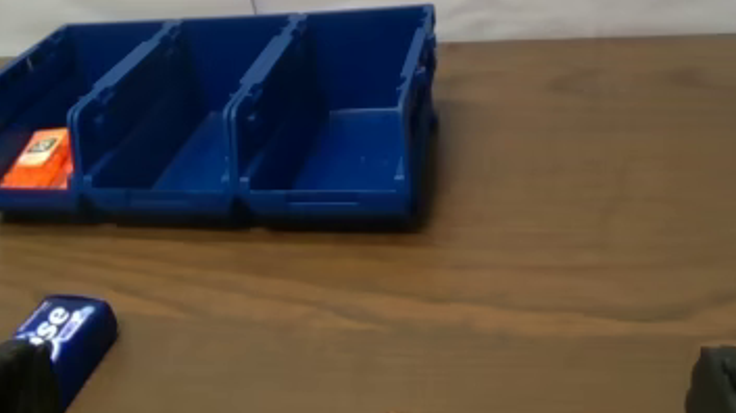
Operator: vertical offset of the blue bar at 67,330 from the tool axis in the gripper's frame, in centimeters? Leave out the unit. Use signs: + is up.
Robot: -16.0
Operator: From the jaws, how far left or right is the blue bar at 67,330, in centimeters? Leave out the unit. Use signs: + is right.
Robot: -15.2
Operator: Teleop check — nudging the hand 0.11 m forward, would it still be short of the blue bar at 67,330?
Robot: Yes.
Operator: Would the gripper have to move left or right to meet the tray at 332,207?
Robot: left
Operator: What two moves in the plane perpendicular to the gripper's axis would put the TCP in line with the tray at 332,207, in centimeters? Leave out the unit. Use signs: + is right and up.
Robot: -3.1, -13.9
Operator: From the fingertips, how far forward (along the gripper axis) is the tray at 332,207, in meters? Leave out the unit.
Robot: 0.240
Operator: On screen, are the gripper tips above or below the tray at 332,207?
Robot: Below.
